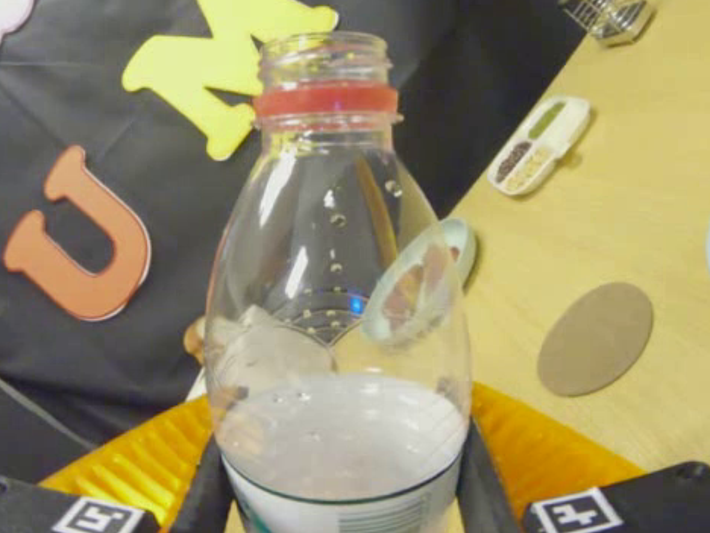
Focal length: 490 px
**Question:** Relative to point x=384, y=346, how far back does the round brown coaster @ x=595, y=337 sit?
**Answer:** 22.9 cm

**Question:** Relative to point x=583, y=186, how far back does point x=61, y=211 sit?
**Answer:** 34.0 cm

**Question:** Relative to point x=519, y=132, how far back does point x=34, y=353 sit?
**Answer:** 16.6 cm

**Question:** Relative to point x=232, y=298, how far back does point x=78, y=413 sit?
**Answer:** 80.6 cm

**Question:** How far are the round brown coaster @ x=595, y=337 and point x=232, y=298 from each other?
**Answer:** 30.8 cm

